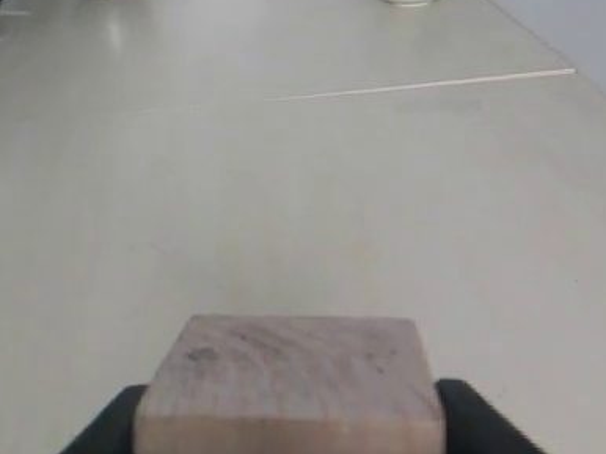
How much extra distance from the camera does pixel 463,44 have compared with the pale wall at 603,5?
15.2 centimetres.
Check: pixel 372,336 nearer than 8 centimetres to camera? Write 1 for yes and 0 for no.
0
how far away is pixel 561,266 from the camera in this shot
53.7 centimetres.
quick q: pixel 2,142 farther from cam than pixel 52,208? Write 1 for yes and 0 for no.
1
For this image, determine the depth of pixel 99,352.
48.1 centimetres.
distance camera pixel 187,58
94.9 centimetres.
Please determine how far apart pixel 52,208 and the pale wall at 603,5 are.
56.3 centimetres.
